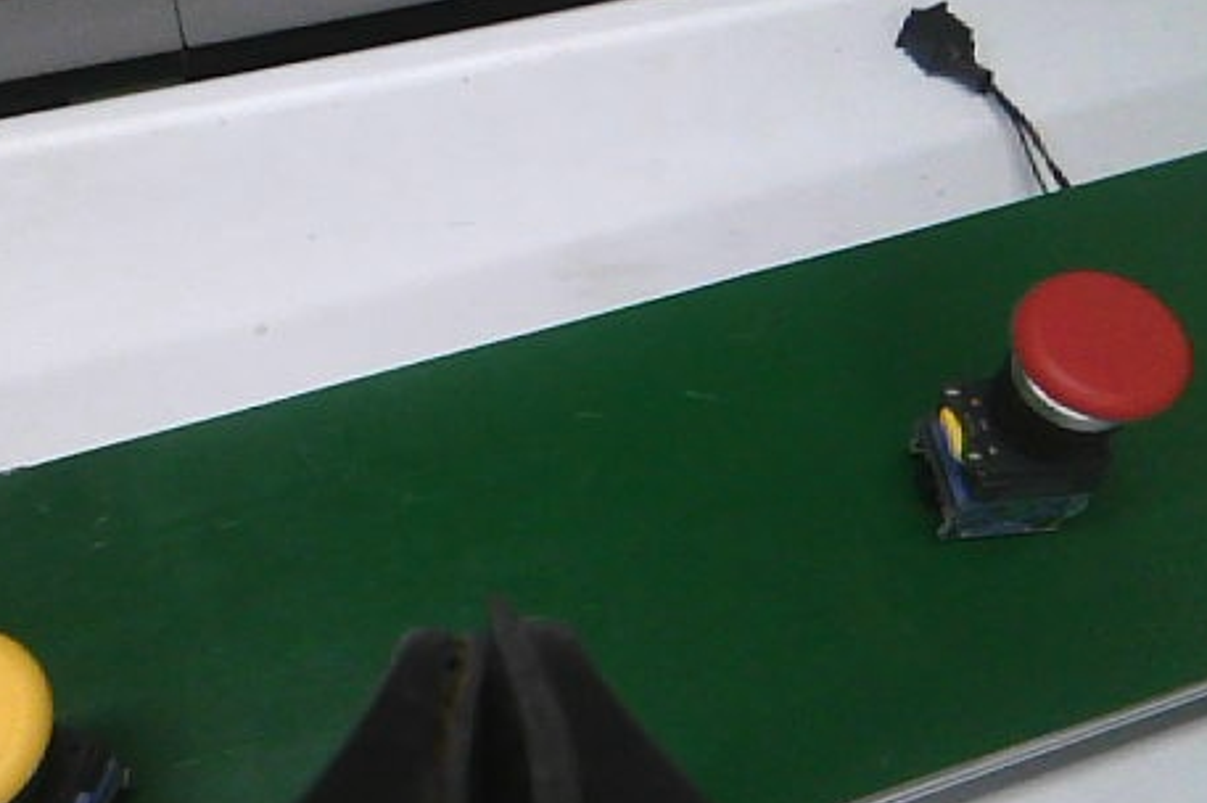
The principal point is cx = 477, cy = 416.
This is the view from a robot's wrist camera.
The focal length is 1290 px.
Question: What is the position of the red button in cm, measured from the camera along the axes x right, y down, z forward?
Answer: (14.2, -1.5, 29.4)

